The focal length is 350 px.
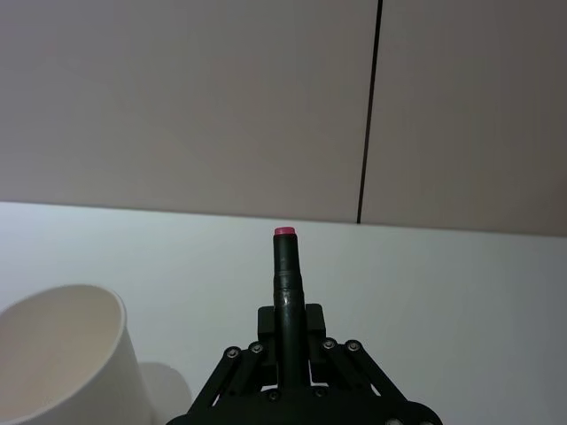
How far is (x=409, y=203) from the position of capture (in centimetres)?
44.2

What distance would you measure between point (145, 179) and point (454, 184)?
1.331 ft

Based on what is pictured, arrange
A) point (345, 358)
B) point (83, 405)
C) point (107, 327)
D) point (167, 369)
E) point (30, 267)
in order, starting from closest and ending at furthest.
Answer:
point (345, 358) → point (83, 405) → point (107, 327) → point (167, 369) → point (30, 267)

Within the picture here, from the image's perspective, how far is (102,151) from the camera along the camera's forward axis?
0.475 m

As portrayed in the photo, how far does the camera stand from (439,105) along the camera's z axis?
0.364 meters

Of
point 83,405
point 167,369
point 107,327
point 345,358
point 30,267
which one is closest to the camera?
point 345,358

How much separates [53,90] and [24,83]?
1.47 inches

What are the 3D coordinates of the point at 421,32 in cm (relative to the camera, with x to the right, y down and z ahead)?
(13.2, -17.0, 32.6)

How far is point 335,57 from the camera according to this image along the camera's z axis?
0.352 metres

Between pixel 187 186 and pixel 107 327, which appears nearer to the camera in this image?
pixel 107 327

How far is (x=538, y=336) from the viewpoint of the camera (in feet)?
1.041

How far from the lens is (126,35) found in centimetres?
37.2

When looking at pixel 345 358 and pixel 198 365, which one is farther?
pixel 198 365

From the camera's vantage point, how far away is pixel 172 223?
0.481 metres

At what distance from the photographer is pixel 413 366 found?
0.303 meters

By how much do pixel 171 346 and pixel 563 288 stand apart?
1.304 feet

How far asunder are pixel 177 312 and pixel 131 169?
9.00 inches

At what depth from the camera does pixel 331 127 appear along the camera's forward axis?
0.398 meters

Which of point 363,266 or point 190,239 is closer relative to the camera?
point 363,266

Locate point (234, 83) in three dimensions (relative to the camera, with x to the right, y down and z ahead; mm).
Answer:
(-52, -143, 385)

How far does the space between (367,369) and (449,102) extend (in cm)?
31.5

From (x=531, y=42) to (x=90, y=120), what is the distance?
49.3cm

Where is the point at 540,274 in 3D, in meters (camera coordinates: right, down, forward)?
(0.278, 0.066, 0.370)
